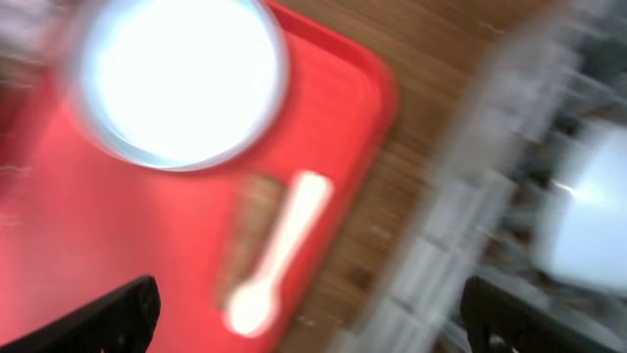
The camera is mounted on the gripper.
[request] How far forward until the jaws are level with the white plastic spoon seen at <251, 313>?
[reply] 13.2 centimeters
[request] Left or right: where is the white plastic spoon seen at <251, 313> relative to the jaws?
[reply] left
